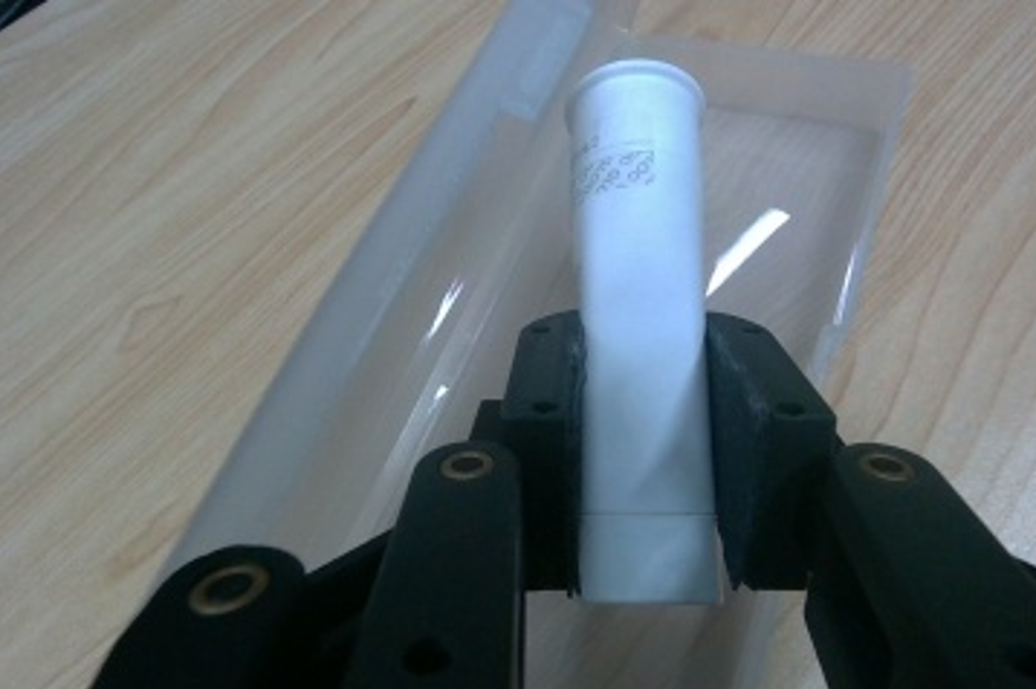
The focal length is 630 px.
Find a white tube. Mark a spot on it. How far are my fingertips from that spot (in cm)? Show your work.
Where the fingertips would meet: at (635, 389), depth ≈ 11.4 cm
White tube: at (635, 273), depth ≈ 9.7 cm
Forward = object depth - fingertip depth = 9.7 - 11.4 = -1.7 cm
Right of the fingertips ≈ -0.1 cm
Down from the fingertips ≈ -1.9 cm
Distance = √(forward² + right² + down²) = √((-1.7)² + (-0.1)² + (-1.9)²) = 2.6 cm
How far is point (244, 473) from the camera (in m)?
0.151
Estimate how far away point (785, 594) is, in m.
0.120
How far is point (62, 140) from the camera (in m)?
0.220
